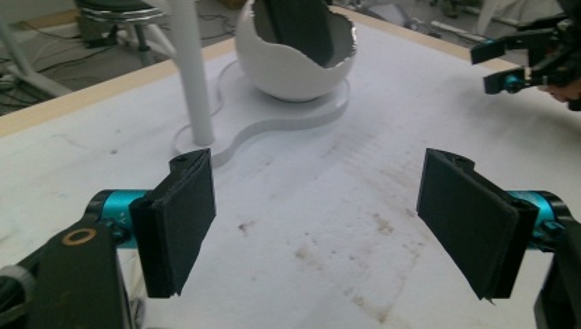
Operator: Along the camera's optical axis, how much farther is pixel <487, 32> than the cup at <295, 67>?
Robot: around 211.7 centimeters
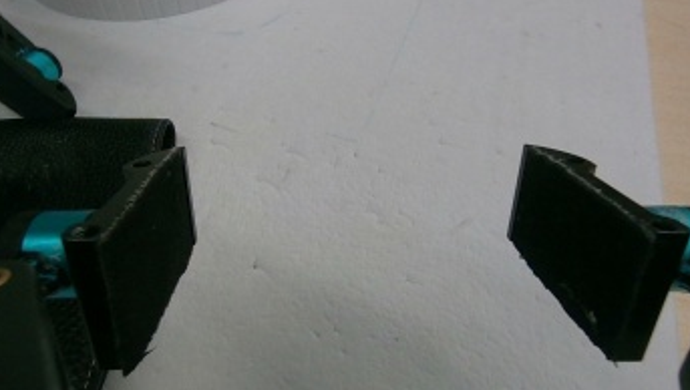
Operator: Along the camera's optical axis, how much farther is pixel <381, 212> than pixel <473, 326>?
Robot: around 2.6 centimeters
